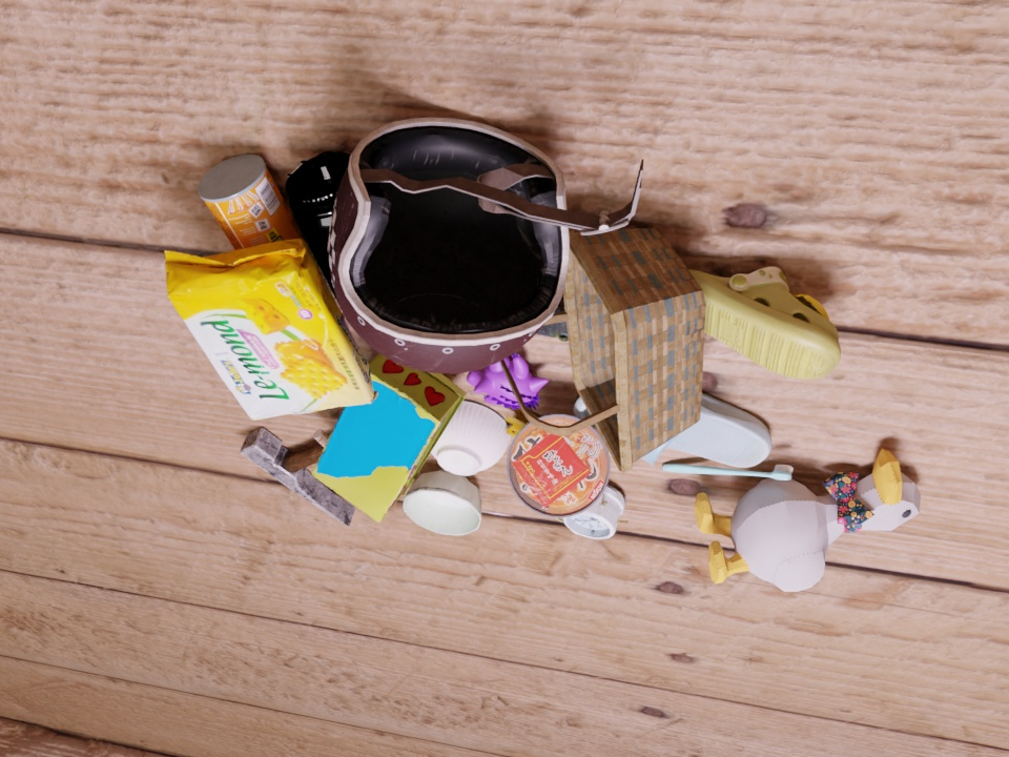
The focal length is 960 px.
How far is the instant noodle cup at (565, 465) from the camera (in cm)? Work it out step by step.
Opposite edges: (507, 465), (610, 465)
True size across the line of sight ≈ 12.9 cm
Apparent size = 610 - 507 = 103 px
Depth = focal length · true size / apparent size = 960 · 12.9 / 103 = 120.2 cm
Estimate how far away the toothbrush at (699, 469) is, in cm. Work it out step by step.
Opposite edges: (663, 470), (793, 472)
True size across the line of sight ≈ 16.4 cm
Apparent size = √((793 - 663)² + (472 - 470)²) = 130 px
Depth = focal length · true size / apparent size = 960 · 16.4 / 130 = 121.1 cm
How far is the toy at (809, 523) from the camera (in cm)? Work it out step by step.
Opposite edges: (709, 552), (920, 500)
True size across the line of sight ≈ 27.4 cm
Apparent size = √((920 - 709)² + (552 - 500)²) = 217 px
Depth = focal length · true size / apparent size = 960 · 27.4 / 217 = 121.2 cm
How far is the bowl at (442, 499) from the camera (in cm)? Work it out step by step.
Opposite edges: (402, 504), (481, 504)
True size across the line of sight ≈ 11.4 cm
Apparent size = 481 - 402 = 79 px
Depth = focal length · true size / apparent size = 960 · 11.4 / 79 = 138.5 cm
